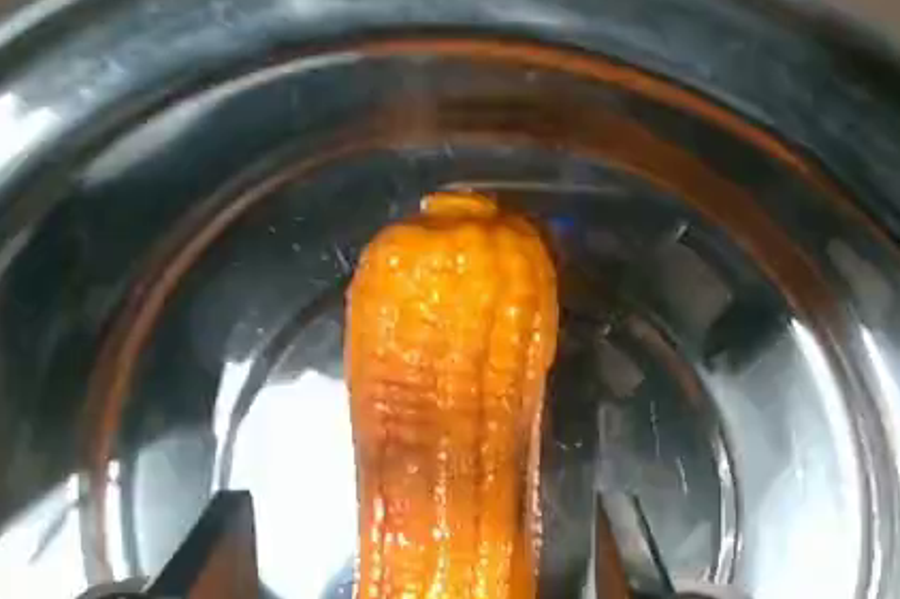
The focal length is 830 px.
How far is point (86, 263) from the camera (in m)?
0.197
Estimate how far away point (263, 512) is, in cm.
21.9
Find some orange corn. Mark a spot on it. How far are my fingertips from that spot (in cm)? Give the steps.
Where the fingertips would meet: at (428, 518), depth ≈ 15.6 cm
Orange corn: at (455, 284), depth ≈ 17.6 cm
Ahead = object depth - fingertip depth = 17.6 - 15.6 = 2.0 cm
Right of the fingertips ≈ 0.5 cm
Down from the fingertips ≈ -4.3 cm
Distance = sqrt(ahead^2 + right^2 + down^2) = sqrt(2.0^2 + 0.5^2 + (-4.3)^2) = 4.8 cm
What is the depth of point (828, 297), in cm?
20.1
